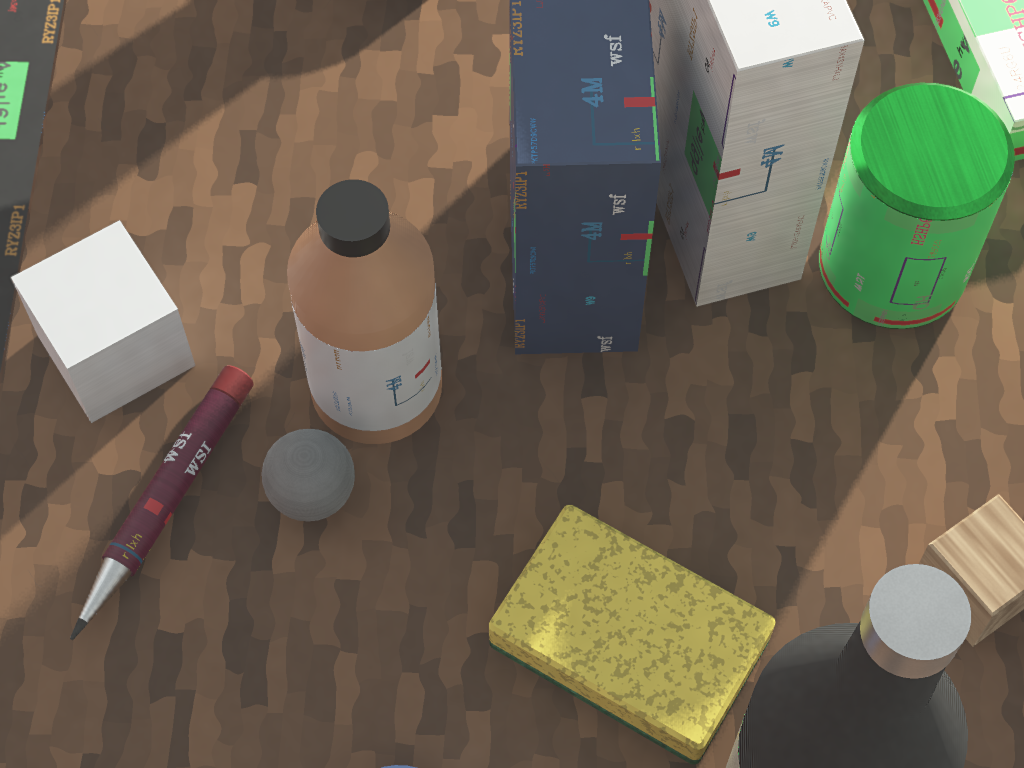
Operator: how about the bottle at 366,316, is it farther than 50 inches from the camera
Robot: No.
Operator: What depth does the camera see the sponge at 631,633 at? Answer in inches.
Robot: Around 33.9 inches.
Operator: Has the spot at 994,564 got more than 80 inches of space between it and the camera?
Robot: No.
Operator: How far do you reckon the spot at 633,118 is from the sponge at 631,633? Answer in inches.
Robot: Around 8.9 inches.
